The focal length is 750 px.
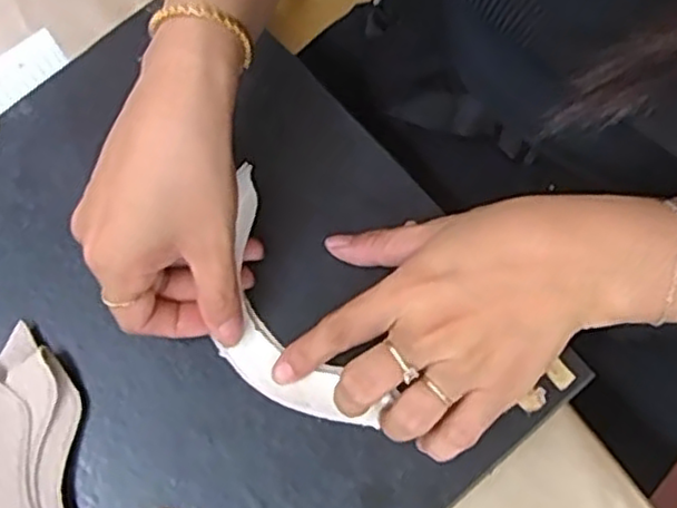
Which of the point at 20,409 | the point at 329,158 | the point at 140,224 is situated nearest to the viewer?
the point at 140,224

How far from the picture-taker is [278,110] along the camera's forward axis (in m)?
0.40

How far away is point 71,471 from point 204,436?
6.3cm

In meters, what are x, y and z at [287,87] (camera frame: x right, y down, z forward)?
(-0.027, -0.089, 0.405)

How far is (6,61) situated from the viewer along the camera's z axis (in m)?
0.44

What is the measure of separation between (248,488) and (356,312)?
0.10 m

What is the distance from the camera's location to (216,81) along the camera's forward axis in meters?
0.31

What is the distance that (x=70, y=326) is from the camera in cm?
37.2

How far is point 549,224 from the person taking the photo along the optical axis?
0.31 m

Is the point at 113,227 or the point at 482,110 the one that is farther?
the point at 482,110

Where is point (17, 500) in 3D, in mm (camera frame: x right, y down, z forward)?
(-143, 110, 335)

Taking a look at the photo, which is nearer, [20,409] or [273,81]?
[20,409]

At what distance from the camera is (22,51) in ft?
1.45

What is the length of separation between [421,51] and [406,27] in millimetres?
36

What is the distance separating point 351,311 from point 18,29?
276 mm

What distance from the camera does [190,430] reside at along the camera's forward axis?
0.36 m

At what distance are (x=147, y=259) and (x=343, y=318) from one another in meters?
0.09

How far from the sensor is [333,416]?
35.6 cm

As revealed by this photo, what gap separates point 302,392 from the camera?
361 mm

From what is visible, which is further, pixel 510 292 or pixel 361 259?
pixel 361 259

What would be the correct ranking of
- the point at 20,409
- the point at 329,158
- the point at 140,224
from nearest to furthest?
the point at 140,224 → the point at 20,409 → the point at 329,158

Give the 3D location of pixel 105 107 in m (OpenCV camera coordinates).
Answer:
(-0.127, -0.080, 0.409)

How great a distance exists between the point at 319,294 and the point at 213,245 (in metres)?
0.07
